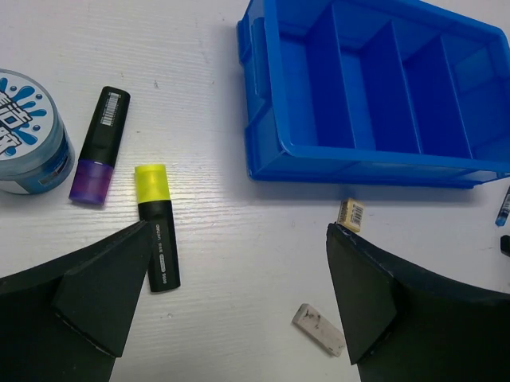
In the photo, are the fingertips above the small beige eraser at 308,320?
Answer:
Yes.
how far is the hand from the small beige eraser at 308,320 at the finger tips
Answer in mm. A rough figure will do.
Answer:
Roughly 186 millimeters.
